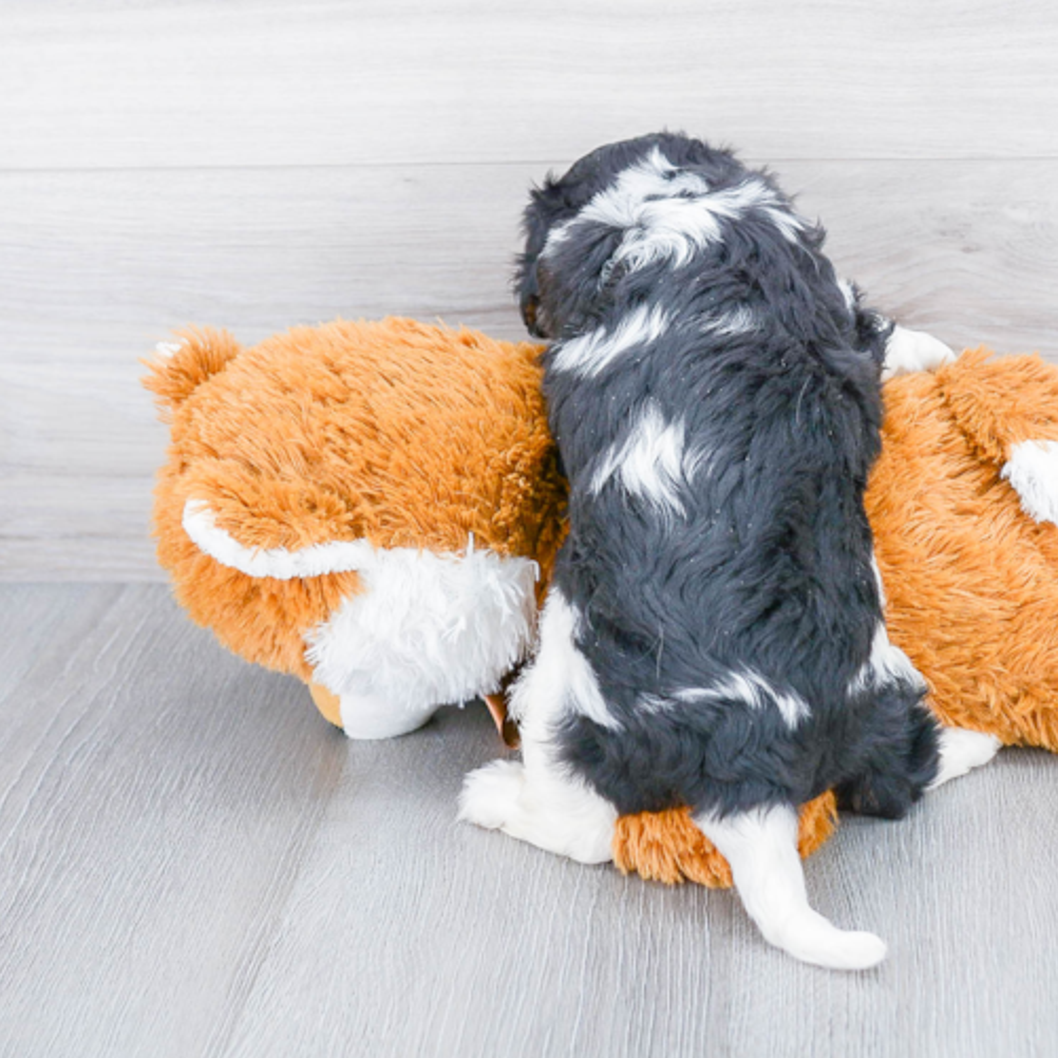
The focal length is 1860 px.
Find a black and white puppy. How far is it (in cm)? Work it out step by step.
Position in the image: (708, 535)
Edge pixels: (676, 136), (771, 940)
Apparent size = √((771 − 676)² + (940 − 136)²) = 810 px
Real size ≈ 28.4 cm
Distance = focal length × real size ÷ apparent size = 1860 × 28.4 ÷ 810 = 65.2 cm
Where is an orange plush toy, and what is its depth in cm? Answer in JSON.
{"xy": [970, 552], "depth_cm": 72.5}
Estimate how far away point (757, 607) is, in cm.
63.1
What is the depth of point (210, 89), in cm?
81.2
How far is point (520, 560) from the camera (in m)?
0.71
